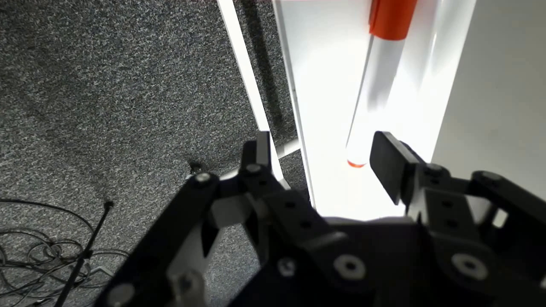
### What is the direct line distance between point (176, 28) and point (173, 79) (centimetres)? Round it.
13 cm

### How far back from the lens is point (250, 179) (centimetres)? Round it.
12 cm

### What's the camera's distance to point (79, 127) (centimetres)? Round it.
77 cm

